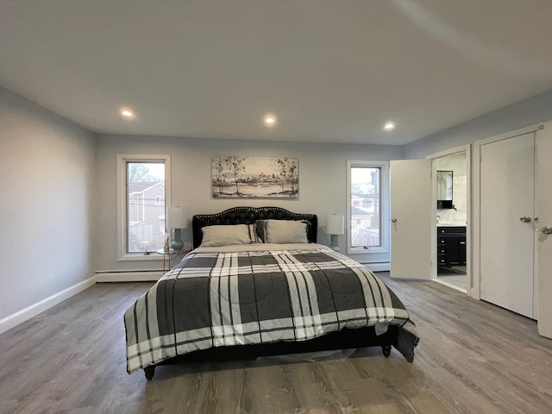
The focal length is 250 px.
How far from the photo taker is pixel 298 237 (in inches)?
145

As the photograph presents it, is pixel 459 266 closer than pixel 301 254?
No

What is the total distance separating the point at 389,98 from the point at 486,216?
2009 millimetres

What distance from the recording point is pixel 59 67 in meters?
2.05

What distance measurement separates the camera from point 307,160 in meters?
4.39

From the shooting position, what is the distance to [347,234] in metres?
4.49

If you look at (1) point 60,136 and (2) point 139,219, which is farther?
(2) point 139,219

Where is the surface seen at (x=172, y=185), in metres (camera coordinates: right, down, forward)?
(-1.72, -0.36, 4.09)

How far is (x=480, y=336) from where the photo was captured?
89.9 inches

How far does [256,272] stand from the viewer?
200 cm

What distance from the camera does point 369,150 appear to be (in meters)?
4.56

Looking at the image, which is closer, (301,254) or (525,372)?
(525,372)

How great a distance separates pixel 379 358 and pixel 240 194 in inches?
119

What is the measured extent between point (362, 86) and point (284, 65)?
0.84m

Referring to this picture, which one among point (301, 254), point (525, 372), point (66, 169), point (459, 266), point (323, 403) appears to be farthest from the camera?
point (459, 266)

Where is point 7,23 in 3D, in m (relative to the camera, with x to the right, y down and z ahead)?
(-1.69, -1.15, 1.55)

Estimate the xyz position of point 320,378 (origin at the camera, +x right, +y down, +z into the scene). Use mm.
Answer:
(313, 1208, 1740)

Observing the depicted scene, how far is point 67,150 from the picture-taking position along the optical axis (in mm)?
3318

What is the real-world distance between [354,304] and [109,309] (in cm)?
281

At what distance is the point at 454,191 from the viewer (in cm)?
498

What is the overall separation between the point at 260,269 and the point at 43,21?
87.4 inches

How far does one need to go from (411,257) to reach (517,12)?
335cm

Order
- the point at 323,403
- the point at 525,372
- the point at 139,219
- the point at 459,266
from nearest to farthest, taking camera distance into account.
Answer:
the point at 323,403
the point at 525,372
the point at 139,219
the point at 459,266
